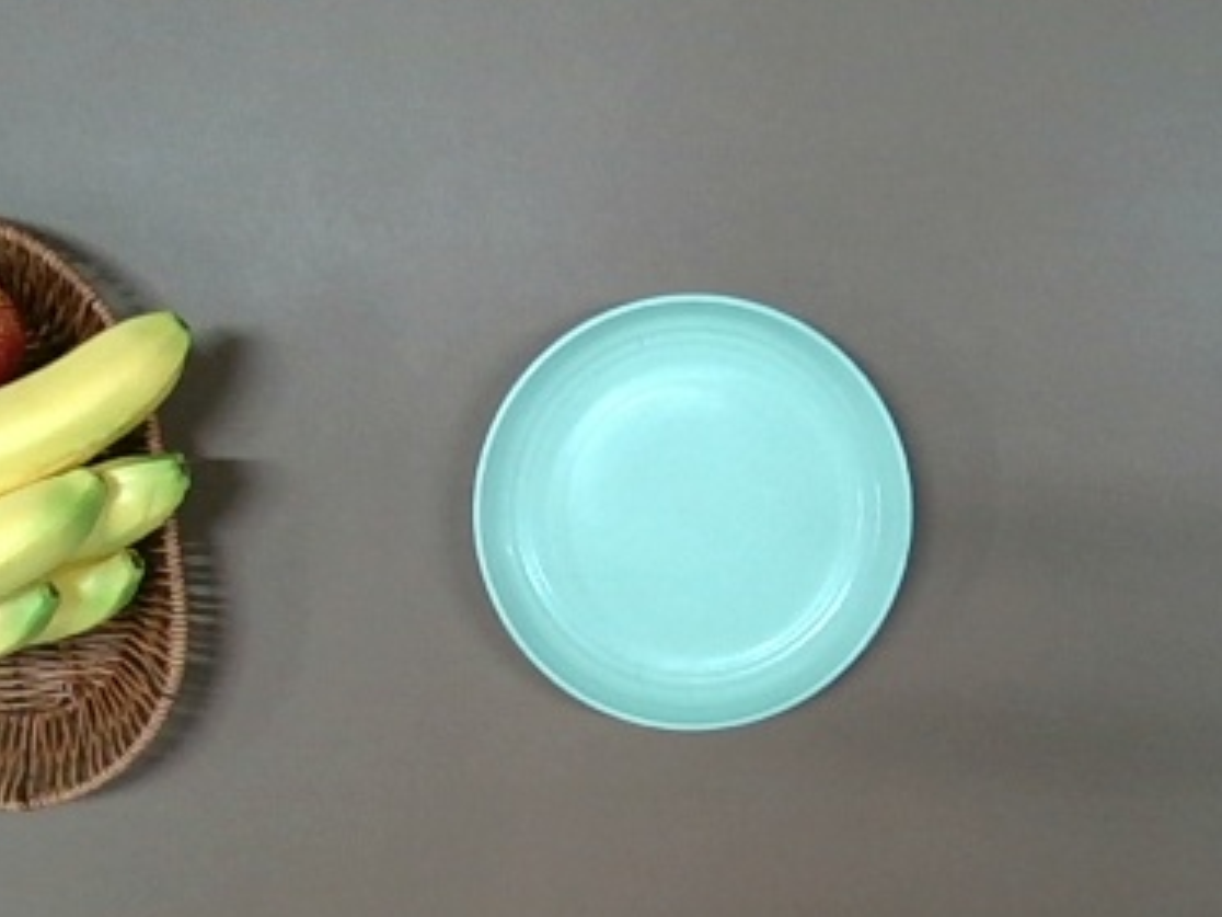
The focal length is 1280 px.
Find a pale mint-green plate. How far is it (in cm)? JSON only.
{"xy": [691, 484], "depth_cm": 59.6}
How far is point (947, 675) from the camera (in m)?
0.62
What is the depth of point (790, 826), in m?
0.64
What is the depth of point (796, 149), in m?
0.56
